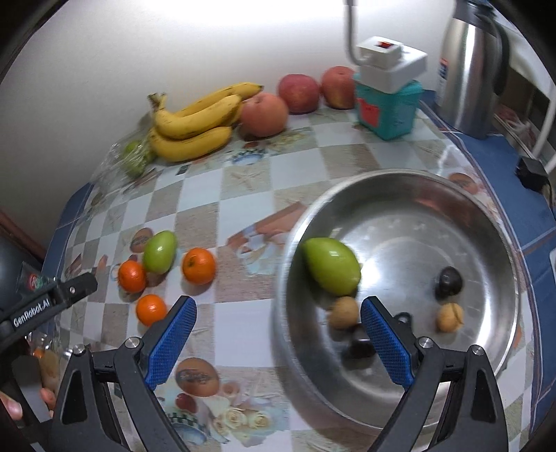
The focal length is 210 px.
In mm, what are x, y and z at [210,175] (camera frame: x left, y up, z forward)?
(94, 90, 283)

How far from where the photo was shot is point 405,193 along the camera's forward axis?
0.611 ft

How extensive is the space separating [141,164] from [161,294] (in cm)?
27.5

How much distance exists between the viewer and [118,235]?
0.285m

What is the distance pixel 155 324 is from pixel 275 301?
9.3 centimetres

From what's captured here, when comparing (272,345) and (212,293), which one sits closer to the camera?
(272,345)

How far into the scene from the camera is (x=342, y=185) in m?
0.187

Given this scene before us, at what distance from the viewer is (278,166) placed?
0.856ft

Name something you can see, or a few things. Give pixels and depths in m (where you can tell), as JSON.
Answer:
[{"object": "steel bowl", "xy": [491, 225]}, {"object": "green fruit", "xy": [332, 266], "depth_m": 0.153}, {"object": "steel kettle", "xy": [473, 70]}, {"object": "power strip", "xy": [395, 69]}]

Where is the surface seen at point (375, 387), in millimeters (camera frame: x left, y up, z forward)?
(-80, -120, 128)

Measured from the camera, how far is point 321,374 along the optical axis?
0.133 metres

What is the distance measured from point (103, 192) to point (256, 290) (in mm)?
476

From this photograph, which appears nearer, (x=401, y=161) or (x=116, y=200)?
(x=401, y=161)

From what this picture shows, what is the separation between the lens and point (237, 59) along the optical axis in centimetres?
29.2

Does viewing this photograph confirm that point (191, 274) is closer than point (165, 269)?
Yes

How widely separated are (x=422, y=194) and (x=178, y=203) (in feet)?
0.992

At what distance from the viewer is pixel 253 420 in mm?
134

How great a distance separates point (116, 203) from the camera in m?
0.329
